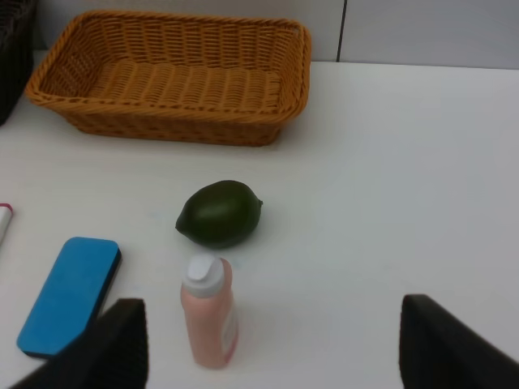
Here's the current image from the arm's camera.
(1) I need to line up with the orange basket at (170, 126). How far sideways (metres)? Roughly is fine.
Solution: Left 0.09 m.
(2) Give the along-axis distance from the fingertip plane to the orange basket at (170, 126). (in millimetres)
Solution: 396 mm.
